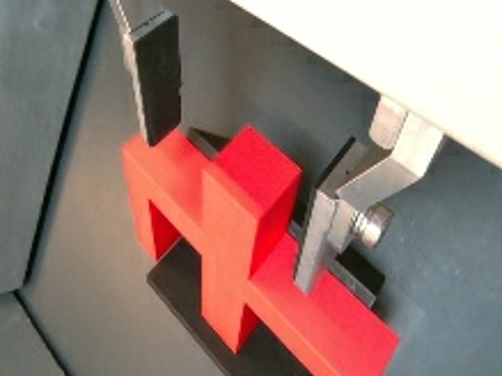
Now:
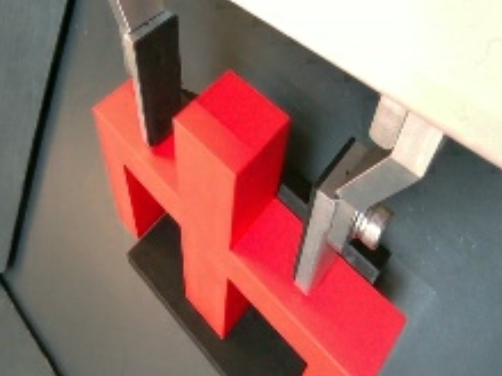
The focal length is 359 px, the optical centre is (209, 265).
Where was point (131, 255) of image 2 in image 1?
[151, 278]
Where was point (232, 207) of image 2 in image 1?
[253, 246]
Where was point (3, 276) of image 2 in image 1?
[19, 292]
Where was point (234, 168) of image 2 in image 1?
[256, 215]
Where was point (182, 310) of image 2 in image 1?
[198, 328]
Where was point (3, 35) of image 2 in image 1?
[26, 70]
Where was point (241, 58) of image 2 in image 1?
[251, 100]
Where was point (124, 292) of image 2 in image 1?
[139, 308]
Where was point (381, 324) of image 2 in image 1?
[378, 344]
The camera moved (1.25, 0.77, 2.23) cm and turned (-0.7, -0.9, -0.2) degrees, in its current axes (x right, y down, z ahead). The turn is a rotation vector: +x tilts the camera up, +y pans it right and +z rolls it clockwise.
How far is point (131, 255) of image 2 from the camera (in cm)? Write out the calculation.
In image 1: (151, 278)
Lens distortion: small
Corrected for the turn = (151, 278) rotated by (0.7, 0.9, 0.2) degrees = (157, 273)
Shift in x = 157 - 131 = 26 px
Pixels from centre = 157 - 209 = -52 px
Depth = (focal length * move right - pixels from centre * move ahead) / shift = (359 * 1.25 - (-52) * 2.23) / 26 = (448.75 - (-115.96)) / 26 = 564.71 / 26 = 21.7 cm
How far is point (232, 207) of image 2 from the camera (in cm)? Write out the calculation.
In image 1: (253, 246)
Lens distortion: small, but non-square pixels can throw off triangulation
Depth ~ 12.7 cm
